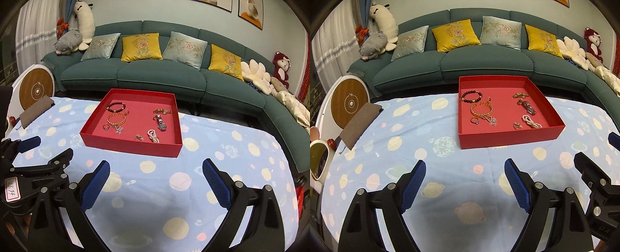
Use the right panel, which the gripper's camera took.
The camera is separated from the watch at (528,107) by 30.5 cm.
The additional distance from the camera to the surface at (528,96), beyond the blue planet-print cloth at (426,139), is 8.2 cm.
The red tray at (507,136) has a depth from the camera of 21.6 cm.
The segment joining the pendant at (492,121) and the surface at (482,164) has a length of 11.4 cm.
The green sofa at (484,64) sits 73.2 cm from the camera.
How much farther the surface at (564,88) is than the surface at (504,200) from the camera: 60.7 cm.
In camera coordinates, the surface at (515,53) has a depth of 75.4 cm.
